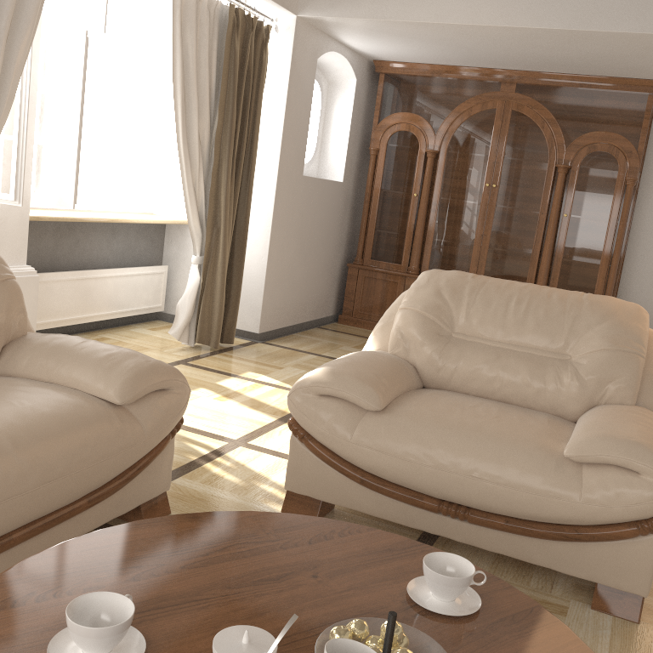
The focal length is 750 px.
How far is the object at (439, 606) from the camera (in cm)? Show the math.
Edge pixels: (406, 588), (481, 605)
True size ≈ 15.3 cm
Size in pixels = √((481 − 406)² + (605 − 588)²) = 77 px
Depth = focal length × true size ÷ size in pixels = 750 × 15.3 ÷ 77 = 149.0 cm
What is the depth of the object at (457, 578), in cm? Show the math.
Edge pixels: (423, 575), (485, 575)
True size ≈ 12.4 cm
Size in pixels = 485 − 423 = 62 px
Depth = focal length × true size ÷ size in pixels = 750 × 12.4 ÷ 62 = 150.0 cm
